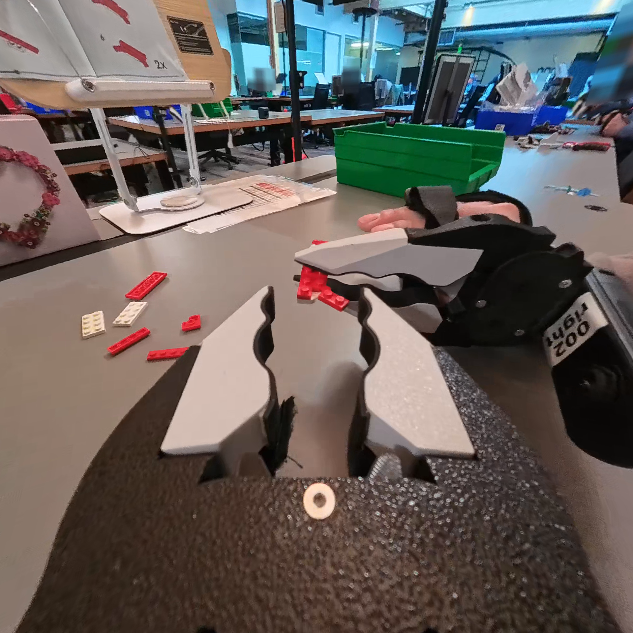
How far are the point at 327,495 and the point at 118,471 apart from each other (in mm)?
45

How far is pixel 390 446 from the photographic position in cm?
6.8

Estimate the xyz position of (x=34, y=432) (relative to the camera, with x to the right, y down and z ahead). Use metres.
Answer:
(-0.181, 0.075, 0.170)

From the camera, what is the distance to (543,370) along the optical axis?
0.21 m

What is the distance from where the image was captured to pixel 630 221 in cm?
45.2

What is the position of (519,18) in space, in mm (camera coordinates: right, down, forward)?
(3495, -5130, 4574)

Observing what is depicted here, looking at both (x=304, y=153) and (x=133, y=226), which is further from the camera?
(x=304, y=153)

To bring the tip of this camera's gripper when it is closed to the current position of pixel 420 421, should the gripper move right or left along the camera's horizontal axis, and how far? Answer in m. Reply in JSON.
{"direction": "right", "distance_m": 0.026}

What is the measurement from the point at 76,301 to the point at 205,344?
10.85 inches

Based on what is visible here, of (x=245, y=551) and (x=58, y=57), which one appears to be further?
(x=58, y=57)

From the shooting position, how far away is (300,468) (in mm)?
156

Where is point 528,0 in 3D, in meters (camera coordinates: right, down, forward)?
(3.526, -5.265, 4.420)

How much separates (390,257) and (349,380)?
101 millimetres

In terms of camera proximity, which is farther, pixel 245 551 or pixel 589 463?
pixel 589 463

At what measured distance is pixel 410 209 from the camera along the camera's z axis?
0.547 ft

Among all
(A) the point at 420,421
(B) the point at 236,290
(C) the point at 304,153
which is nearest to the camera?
(A) the point at 420,421

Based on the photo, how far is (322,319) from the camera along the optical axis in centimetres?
25.5

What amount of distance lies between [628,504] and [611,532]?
0.02 m

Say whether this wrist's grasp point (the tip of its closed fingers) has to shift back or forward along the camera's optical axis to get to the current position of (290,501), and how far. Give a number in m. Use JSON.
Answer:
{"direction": "back", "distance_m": 0.103}

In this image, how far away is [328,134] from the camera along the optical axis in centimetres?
484.7

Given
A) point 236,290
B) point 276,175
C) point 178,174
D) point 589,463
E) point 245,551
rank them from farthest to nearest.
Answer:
1. point 178,174
2. point 276,175
3. point 236,290
4. point 589,463
5. point 245,551

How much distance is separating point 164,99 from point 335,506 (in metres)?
0.53

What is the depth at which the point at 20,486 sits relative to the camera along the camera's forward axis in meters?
0.15

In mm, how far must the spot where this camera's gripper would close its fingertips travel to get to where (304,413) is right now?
88

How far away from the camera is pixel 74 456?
0.16m

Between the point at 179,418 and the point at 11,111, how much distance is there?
13.239 feet

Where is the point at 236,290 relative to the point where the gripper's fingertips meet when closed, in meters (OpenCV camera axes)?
(-0.088, -0.014, 0.139)
